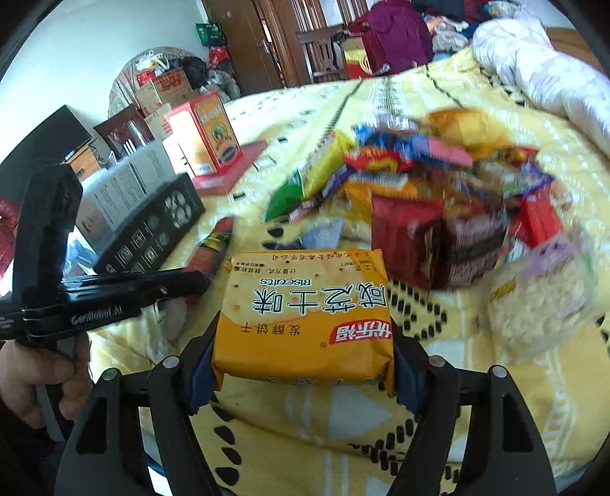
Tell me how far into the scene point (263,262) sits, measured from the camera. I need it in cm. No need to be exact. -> Close to 12 cm.
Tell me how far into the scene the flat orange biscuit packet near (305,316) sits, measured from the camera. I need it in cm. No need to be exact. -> Close to 9 cm.
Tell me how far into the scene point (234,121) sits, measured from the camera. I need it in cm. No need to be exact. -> Close to 72 cm.
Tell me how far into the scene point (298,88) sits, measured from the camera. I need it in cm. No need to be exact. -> Close to 96 cm.
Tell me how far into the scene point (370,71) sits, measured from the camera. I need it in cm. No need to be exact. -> Close to 117 cm.
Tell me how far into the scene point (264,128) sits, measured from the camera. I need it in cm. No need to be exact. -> Close to 54 cm.
